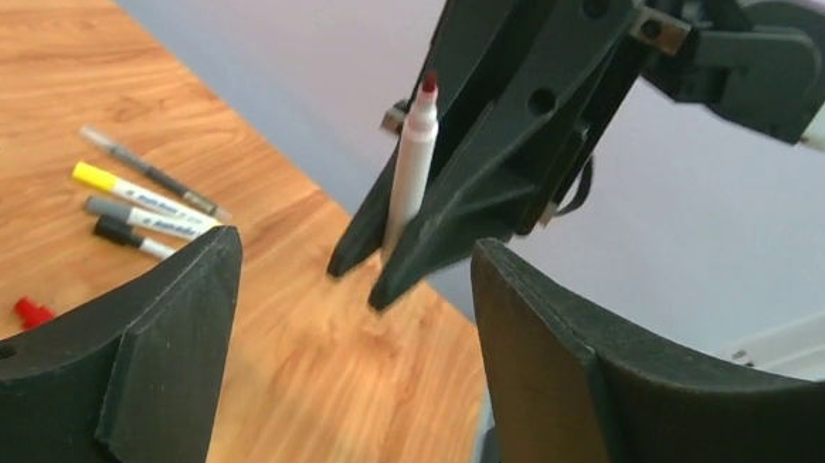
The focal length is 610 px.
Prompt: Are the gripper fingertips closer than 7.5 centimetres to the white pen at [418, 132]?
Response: Yes

